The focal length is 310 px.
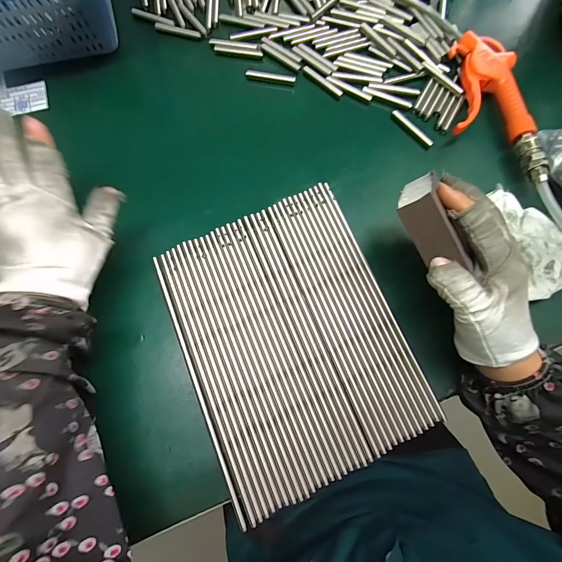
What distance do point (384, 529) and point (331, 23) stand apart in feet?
1.738

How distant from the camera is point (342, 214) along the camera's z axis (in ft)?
1.056

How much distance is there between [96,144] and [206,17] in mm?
215

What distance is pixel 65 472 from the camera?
20.0 centimetres

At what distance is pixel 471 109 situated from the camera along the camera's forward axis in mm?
333

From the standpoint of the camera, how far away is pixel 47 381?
0.207m

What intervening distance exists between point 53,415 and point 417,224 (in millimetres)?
275

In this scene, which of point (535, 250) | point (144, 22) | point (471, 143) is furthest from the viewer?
point (144, 22)

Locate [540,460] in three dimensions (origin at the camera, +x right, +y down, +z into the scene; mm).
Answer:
(213, 148, 250)

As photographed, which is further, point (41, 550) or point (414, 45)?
point (414, 45)

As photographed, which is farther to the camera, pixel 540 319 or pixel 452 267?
pixel 540 319

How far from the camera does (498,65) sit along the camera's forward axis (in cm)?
34.6

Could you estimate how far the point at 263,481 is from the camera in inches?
10.05

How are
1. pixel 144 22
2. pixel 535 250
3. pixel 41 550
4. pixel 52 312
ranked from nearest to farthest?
pixel 41 550 → pixel 52 312 → pixel 535 250 → pixel 144 22

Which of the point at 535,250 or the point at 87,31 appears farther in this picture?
the point at 87,31

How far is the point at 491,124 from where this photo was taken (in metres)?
0.356

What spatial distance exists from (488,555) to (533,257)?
0.773ft

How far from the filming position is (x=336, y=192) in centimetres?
33.0

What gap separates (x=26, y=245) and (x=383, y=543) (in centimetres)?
33.8

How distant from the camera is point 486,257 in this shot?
21.7cm

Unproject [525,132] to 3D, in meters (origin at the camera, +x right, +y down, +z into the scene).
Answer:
(0.249, -0.150, 0.320)

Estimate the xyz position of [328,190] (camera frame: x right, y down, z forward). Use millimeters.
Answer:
(50, -94, 330)

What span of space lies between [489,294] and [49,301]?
0.306 meters
